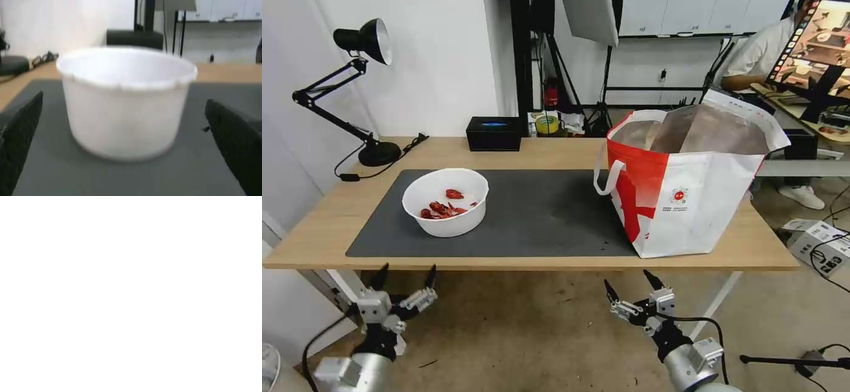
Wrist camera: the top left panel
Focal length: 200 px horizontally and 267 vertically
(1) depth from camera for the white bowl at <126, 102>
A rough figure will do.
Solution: Approx. 0.26 m.
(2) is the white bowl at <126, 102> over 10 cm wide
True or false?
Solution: True.
